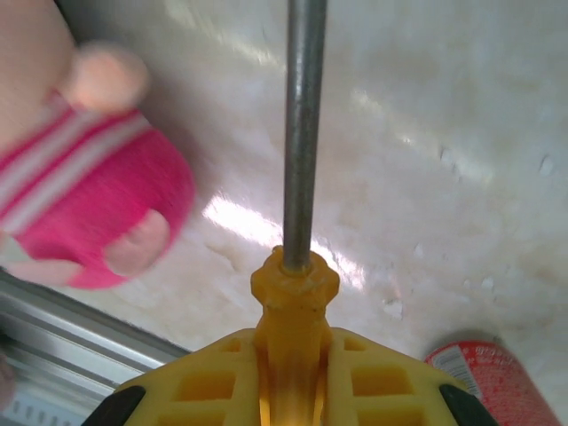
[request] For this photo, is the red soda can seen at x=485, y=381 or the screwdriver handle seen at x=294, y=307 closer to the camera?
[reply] The screwdriver handle.
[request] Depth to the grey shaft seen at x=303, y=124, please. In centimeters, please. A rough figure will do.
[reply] Roughly 6 cm.
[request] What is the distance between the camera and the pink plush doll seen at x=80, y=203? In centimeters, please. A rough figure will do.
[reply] Roughly 14 cm.
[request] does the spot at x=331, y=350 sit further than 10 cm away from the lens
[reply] No.
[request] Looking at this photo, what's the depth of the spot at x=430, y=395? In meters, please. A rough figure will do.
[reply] Roughly 0.06 m.
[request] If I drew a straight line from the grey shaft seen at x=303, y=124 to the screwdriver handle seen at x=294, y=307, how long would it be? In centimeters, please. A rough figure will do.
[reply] Roughly 4 cm.
